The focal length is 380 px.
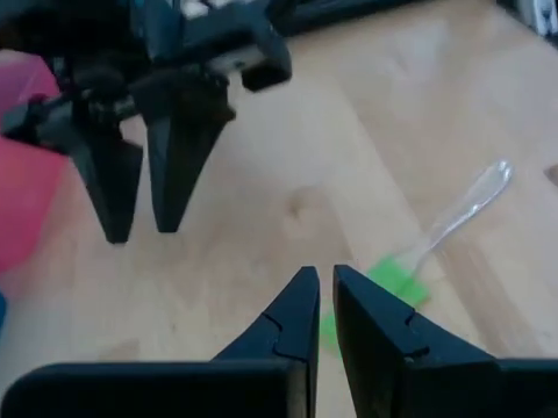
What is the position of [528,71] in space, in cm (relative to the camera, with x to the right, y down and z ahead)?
(20.5, -11.3, 30.4)

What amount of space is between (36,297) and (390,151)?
270 millimetres

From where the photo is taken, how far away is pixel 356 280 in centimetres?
9.3

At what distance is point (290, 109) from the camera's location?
0.328m

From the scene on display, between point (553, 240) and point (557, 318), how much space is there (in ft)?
0.159

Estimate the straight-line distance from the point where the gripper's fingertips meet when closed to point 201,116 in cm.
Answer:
13.1

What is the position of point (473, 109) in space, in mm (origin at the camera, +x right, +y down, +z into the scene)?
(151, -77, 289)

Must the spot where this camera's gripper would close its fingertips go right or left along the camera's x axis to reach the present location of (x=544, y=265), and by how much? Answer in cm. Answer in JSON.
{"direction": "right", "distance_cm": 13.7}

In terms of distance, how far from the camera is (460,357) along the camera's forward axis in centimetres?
5.6

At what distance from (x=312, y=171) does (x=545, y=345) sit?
0.574ft

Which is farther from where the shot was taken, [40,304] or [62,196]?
[62,196]

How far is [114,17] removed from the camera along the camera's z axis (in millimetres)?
190

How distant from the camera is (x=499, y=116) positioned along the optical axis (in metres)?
0.280

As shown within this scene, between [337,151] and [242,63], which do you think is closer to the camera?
[242,63]

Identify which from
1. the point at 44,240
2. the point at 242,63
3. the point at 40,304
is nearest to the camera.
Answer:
the point at 242,63

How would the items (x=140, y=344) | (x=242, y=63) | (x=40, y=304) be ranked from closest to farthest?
1. (x=242, y=63)
2. (x=140, y=344)
3. (x=40, y=304)

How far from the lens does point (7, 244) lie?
10.64 inches

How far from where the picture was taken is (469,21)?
0.362 metres

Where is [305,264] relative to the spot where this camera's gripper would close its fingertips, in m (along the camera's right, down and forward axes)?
(0.004, 0.014, 0.127)

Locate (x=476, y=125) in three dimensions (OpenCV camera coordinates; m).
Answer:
(0.148, -0.062, 0.279)

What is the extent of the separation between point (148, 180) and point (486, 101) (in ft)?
0.905

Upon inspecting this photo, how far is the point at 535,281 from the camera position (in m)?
0.203

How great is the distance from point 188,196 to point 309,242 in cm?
8.6

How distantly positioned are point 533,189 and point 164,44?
23.5 cm

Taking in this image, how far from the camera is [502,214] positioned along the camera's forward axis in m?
0.231

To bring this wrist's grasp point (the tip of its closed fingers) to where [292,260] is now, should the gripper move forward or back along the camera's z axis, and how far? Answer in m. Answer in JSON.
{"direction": "forward", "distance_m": 0.130}

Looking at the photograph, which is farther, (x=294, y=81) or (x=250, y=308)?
(x=294, y=81)
